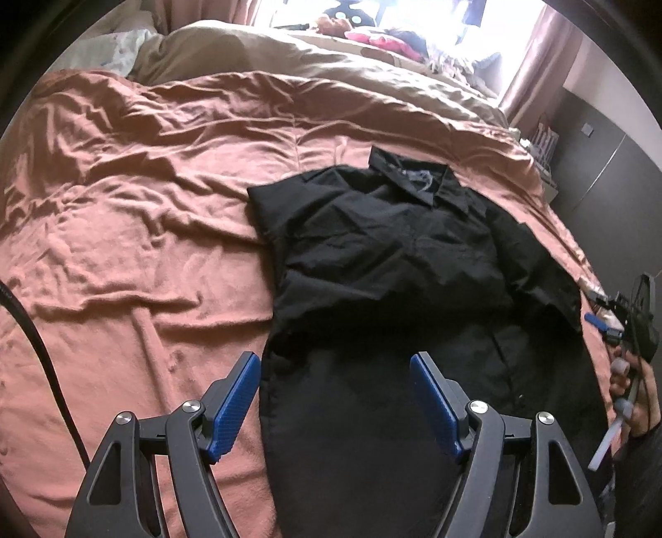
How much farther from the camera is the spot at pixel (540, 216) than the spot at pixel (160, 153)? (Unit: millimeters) 225 mm.
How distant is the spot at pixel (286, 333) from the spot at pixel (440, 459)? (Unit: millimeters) 157 mm.
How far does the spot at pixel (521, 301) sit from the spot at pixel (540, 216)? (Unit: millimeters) 472 mm.
